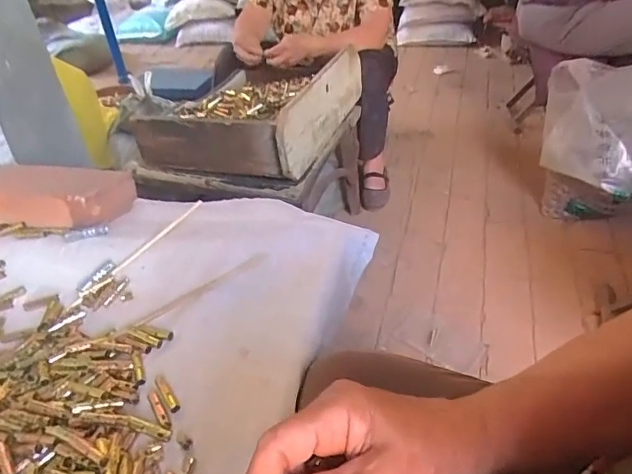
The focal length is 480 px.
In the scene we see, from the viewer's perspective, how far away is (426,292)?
1.260 metres

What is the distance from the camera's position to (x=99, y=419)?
15.44 inches

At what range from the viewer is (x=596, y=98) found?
1.252 metres

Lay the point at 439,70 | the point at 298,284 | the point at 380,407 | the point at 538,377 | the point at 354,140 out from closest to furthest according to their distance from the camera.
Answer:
1. the point at 380,407
2. the point at 538,377
3. the point at 298,284
4. the point at 354,140
5. the point at 439,70

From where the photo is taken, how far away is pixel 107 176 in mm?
695

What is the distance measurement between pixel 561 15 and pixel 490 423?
1.772 m

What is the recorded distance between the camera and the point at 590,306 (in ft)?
3.843

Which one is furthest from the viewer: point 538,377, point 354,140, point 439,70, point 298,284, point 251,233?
point 439,70

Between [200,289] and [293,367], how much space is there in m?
0.145

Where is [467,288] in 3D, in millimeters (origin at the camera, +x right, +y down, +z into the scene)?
(394, 134, 1243)

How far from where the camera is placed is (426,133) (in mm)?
1822

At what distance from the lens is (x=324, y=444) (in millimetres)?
239

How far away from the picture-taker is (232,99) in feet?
3.425

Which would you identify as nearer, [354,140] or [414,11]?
[354,140]

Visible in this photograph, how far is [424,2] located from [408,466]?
273.1 cm

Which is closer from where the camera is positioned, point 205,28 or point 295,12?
point 295,12

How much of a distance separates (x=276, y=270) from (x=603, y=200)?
1177mm

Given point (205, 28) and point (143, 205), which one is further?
point (205, 28)

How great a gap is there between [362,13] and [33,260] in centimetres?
108.1

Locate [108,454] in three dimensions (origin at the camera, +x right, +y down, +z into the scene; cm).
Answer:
(-15.8, 16.5, 36.4)

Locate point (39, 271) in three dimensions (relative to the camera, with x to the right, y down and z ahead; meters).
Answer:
(-0.340, 0.043, 0.587)

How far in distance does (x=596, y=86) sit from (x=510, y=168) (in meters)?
0.490

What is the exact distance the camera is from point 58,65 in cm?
122.1
